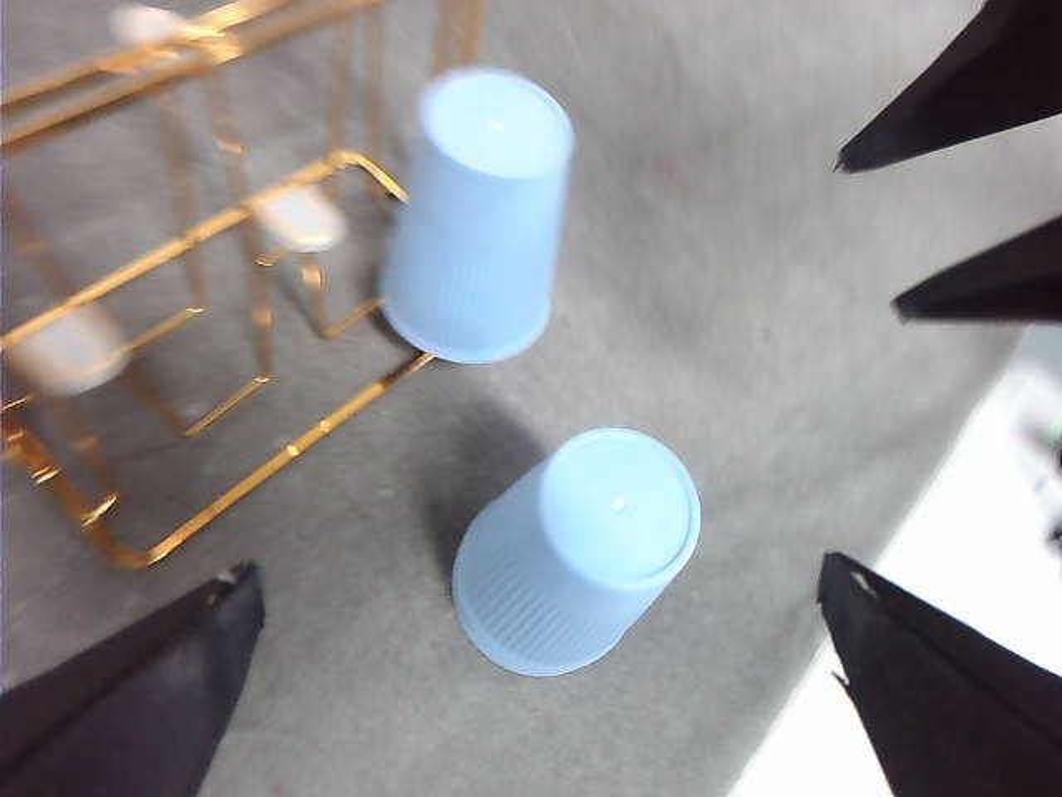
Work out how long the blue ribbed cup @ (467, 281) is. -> 128 mm
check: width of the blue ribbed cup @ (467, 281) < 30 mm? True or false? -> false
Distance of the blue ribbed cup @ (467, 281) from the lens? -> 319 mm
